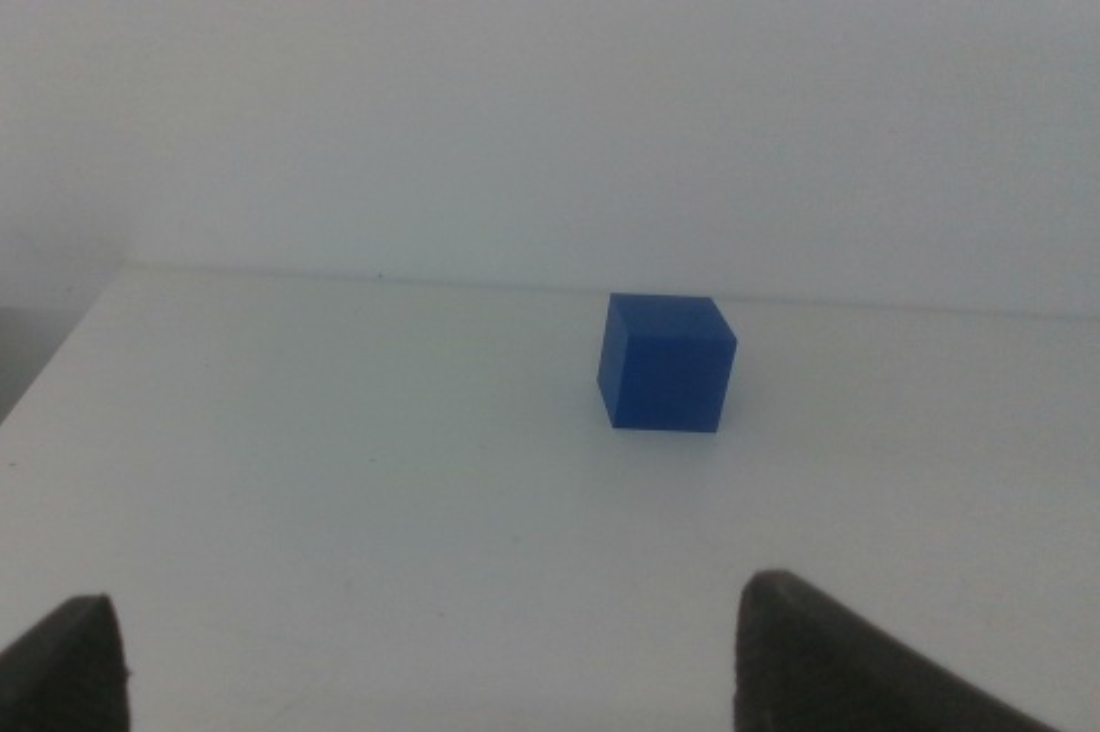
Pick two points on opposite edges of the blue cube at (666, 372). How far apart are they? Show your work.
Physical size ~ 6.6 cm
Edges: (664, 428), (670, 297)
Size in the image = sqrt((670 - 664)**2 + (428 - 297)**2) = 131 px
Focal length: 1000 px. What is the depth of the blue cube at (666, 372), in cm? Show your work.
Distance from the camera = focal length * physical size / size in the image = 1000 * 6.6 / 131 = 50.4 cm
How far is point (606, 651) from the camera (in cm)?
35.8
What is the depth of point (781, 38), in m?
0.556
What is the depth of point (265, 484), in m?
0.443
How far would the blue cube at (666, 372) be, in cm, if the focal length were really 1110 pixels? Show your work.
Distance from the camera = focal length * physical size / size in the image = 1110 * 6.6 / 131 = 55.9 cm
